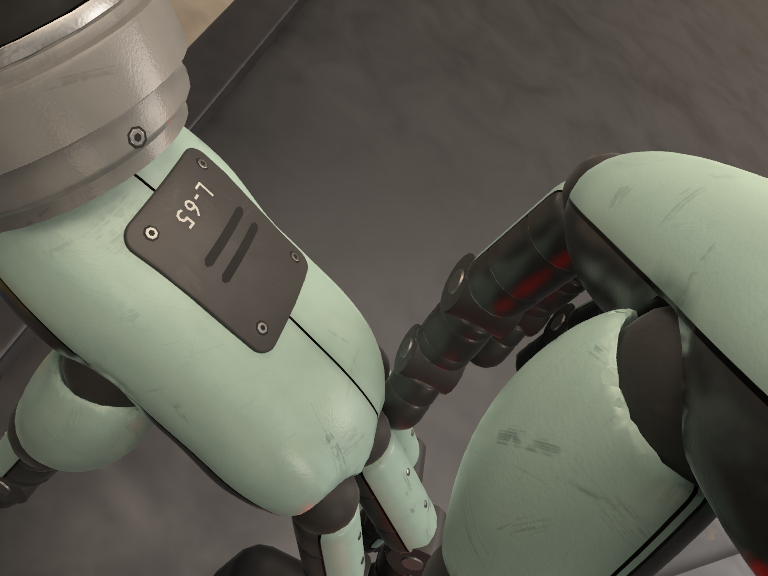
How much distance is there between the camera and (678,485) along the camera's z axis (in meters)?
0.083

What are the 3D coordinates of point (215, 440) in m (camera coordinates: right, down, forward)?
(-0.036, 0.032, 0.155)

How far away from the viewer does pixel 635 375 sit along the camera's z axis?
86 mm

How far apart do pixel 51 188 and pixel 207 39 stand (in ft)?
1.043

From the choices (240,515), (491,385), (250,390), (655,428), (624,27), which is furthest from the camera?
(624,27)

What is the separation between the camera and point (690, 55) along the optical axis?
87.7 cm

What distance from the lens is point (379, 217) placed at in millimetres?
444

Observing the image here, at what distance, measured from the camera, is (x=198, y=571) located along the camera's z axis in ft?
0.923

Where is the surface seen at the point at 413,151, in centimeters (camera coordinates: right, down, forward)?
(2.0, -9.3, 49.8)

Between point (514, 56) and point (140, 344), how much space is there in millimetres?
573

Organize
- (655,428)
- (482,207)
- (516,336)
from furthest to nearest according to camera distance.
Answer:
(482,207) → (516,336) → (655,428)

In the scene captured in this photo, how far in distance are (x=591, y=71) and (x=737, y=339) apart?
69.5 cm

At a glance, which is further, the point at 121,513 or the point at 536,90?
the point at 536,90

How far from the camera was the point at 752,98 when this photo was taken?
0.901 meters

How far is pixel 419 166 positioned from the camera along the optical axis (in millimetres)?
492

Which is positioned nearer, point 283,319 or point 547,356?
point 547,356

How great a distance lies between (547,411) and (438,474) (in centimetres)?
28.2

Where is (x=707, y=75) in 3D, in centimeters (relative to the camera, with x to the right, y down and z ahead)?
(38.3, -25.2, 86.7)

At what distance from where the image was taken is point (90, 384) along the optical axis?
153 mm

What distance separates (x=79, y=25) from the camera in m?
0.122

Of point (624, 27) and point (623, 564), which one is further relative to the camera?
point (624, 27)

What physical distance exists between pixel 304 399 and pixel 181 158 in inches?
2.33

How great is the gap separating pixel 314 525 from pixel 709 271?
0.118 metres
